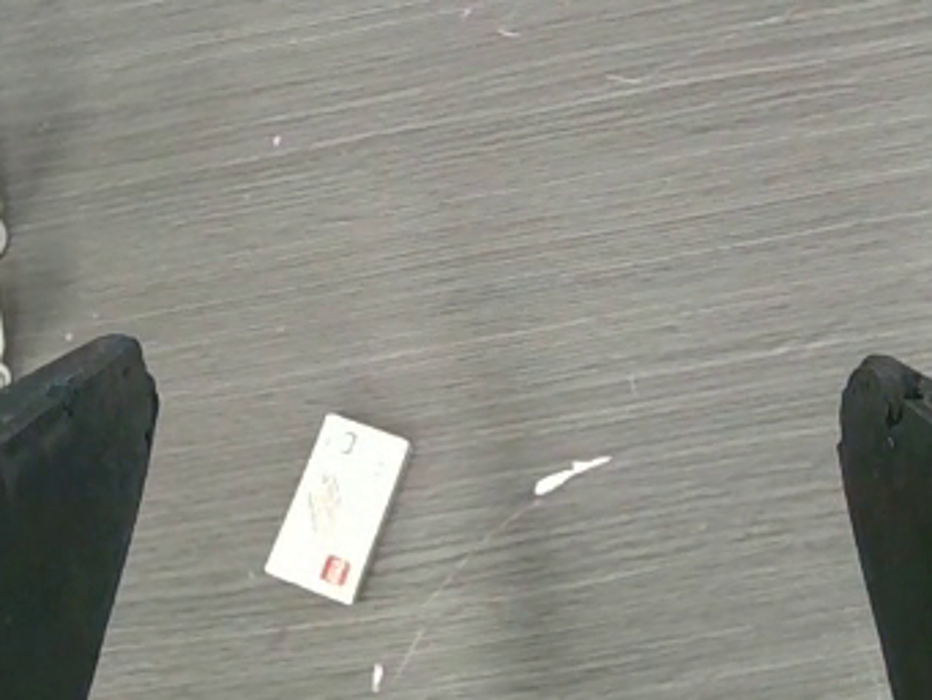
> To grasp the small white red-marked box, what opening width is needed?
A. 30 mm
B. 7 mm
C. 15 mm
D. 4 mm
A
> What's your best estimate of how long the small white red-marked box is?
A. 31 mm
B. 54 mm
B
